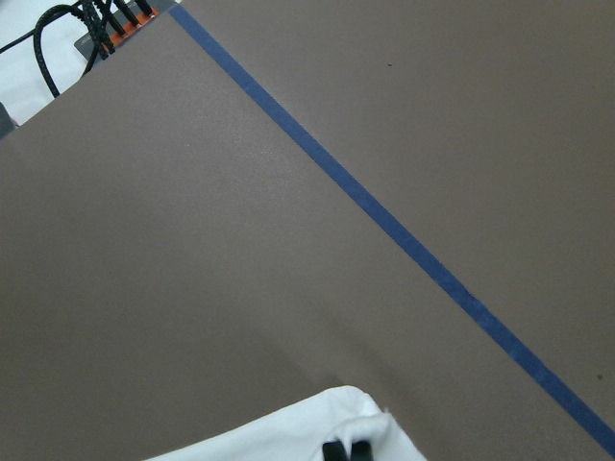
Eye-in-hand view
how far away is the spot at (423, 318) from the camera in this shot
245 millimeters
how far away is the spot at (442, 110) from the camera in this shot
278 millimeters
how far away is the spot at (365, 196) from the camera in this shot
265 millimeters
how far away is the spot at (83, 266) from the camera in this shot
263 millimeters
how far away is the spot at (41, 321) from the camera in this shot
255 millimeters
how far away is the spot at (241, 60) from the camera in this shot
295 millimeters
